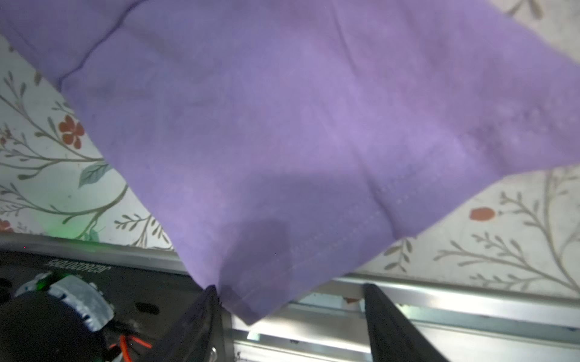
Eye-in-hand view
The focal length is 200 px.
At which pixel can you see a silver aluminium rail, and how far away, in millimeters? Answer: (x=471, y=300), 87 millimetres
